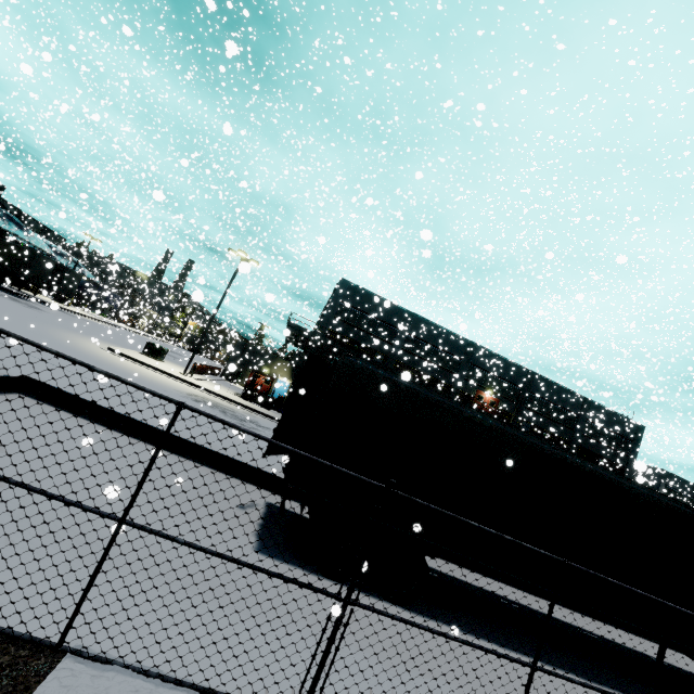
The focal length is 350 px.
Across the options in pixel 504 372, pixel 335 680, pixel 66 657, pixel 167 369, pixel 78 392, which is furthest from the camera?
pixel 504 372

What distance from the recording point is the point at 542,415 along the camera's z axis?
40062mm

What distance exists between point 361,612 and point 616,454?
159ft

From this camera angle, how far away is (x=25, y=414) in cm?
776

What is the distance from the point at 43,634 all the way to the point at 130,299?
91.4 m

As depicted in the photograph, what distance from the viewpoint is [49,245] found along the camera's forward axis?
5900 cm

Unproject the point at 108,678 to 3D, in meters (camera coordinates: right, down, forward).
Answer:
(-1.80, 2.51, 2.63)

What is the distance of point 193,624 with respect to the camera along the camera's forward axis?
3.56 m

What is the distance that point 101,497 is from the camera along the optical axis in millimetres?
5809

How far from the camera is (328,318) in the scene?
3634cm

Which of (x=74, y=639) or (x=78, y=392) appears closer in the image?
(x=74, y=639)

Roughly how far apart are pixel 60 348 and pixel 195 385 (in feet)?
26.1

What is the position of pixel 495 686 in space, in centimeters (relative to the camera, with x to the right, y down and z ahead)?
(228, 524, 535)

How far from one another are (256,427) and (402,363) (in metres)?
19.2

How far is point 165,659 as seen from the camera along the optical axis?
3.05 m

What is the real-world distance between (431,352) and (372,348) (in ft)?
22.1

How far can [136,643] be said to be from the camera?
3068 mm

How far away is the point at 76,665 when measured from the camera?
8.59 feet

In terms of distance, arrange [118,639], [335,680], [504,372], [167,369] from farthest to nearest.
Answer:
[504,372], [167,369], [335,680], [118,639]

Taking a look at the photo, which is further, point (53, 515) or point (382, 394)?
point (382, 394)

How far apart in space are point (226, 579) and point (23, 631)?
2734mm

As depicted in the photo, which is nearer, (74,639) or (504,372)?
(74,639)

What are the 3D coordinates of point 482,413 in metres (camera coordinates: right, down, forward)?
(2.81, 1.39, 7.21)
